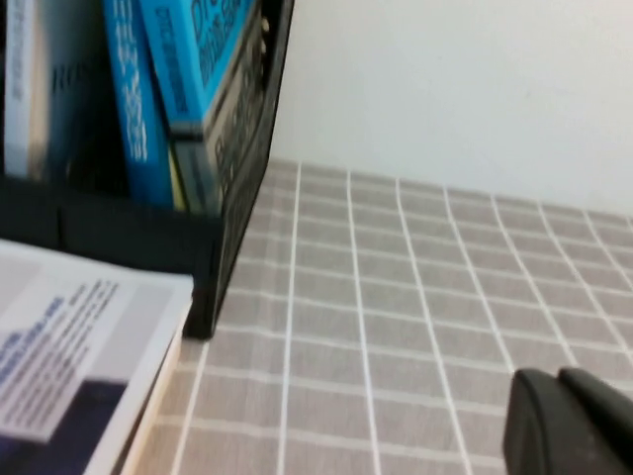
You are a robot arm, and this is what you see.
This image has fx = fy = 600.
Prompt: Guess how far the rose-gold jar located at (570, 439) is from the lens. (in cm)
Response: This image doesn't seem to have a rose-gold jar in it.

